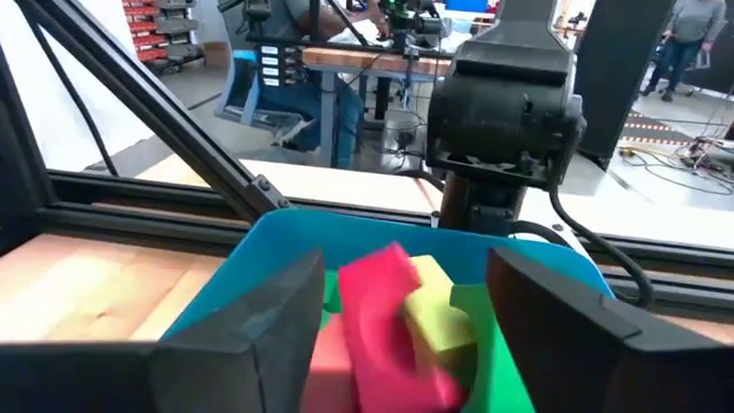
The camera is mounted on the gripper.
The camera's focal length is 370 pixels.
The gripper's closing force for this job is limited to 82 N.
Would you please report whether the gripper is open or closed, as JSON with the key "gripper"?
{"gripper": "open"}
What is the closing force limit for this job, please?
82 N
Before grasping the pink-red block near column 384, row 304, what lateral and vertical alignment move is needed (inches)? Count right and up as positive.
[-0.1, -1.4]
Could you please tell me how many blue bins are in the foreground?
There is one blue bin in the foreground.
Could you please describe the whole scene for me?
Two dark gripper fingers reach over a blue bin holding brightly coloured pieces in pink-red, yellow and green. The bin sits on a wooden surface with black metal rails and a dark robot mechanism behind it. In the background is a workshop with a workbench, cables on the floor and people partly in view.
